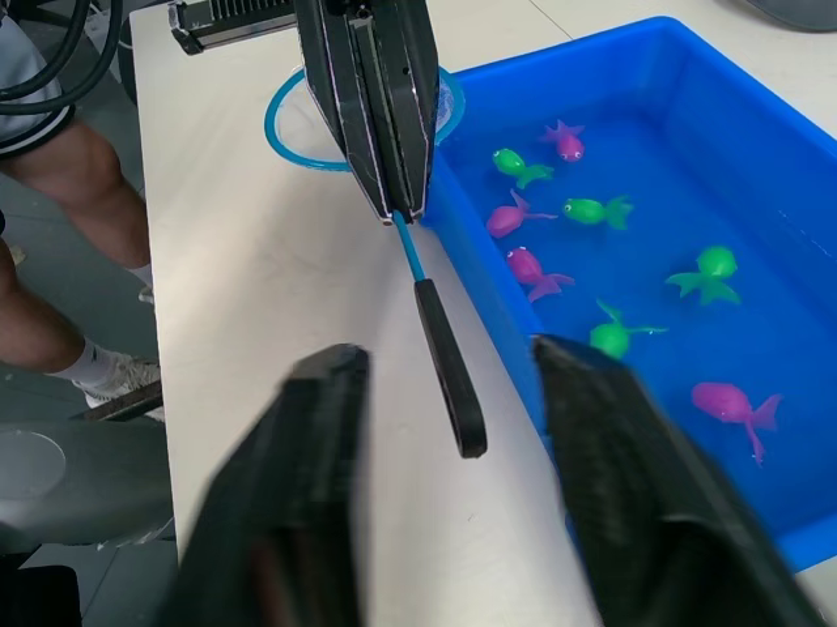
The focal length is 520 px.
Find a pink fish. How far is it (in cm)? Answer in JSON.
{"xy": [527, 271], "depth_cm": 27.6}
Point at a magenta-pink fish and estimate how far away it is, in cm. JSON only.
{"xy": [565, 136], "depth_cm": 33.7}
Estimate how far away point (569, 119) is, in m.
0.341
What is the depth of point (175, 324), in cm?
31.5
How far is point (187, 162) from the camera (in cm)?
40.3
